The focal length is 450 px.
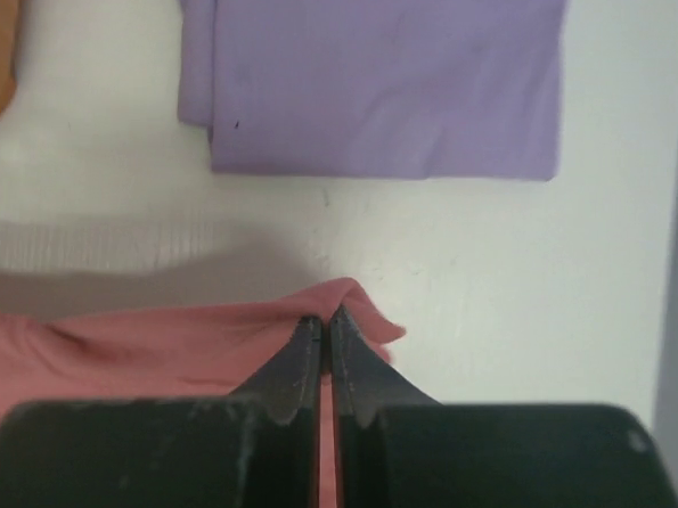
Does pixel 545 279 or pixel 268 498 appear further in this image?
pixel 545 279

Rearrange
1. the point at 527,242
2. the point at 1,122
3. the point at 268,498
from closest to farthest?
1. the point at 268,498
2. the point at 1,122
3. the point at 527,242

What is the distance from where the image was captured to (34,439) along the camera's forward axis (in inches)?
1.29

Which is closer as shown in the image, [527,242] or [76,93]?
[76,93]

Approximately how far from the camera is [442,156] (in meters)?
0.340

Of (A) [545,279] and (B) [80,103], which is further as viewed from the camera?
(A) [545,279]

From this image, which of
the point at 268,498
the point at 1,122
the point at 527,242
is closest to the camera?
the point at 268,498

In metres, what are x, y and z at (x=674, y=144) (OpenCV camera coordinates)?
(0.301, -0.099, 0.407)

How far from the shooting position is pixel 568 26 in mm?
378

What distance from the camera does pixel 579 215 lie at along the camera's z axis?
1.275 ft

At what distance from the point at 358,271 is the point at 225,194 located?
0.112 m

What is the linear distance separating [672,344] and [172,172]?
17.32 inches

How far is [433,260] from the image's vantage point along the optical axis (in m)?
0.356

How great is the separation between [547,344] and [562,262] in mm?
71

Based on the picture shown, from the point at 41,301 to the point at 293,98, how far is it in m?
0.216

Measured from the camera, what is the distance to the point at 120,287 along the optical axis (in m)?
0.300

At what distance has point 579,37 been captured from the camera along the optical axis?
38.3 cm

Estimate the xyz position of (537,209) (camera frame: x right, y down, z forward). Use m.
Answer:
(0.167, -0.038, 0.380)

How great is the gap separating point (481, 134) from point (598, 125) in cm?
12.5

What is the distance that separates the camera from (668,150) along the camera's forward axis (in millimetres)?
406

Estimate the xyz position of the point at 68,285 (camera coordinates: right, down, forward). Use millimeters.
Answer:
(-180, 21, 292)

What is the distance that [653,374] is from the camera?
401mm

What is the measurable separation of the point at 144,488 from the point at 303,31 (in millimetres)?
327
